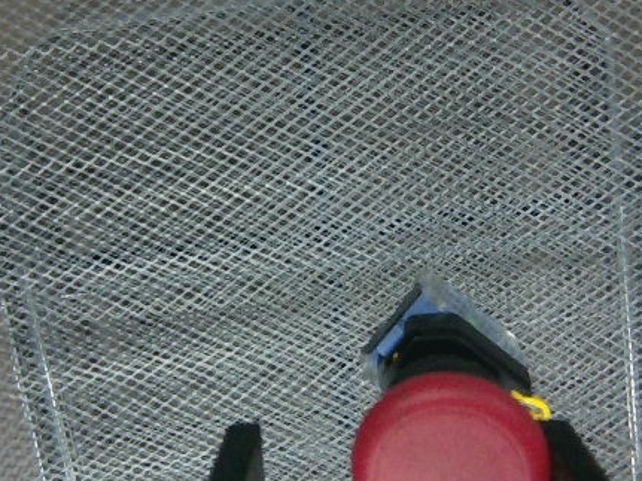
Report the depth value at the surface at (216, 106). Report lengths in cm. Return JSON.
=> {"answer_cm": 30.7}
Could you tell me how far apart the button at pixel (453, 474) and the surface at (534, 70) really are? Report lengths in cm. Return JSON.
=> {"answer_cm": 22.0}
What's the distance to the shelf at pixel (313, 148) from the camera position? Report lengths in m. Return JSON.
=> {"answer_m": 0.306}
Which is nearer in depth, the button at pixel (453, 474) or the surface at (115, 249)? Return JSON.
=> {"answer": "button at pixel (453, 474)"}
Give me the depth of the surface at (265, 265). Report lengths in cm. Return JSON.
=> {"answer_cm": 31.5}
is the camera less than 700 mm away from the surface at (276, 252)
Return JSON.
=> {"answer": true}
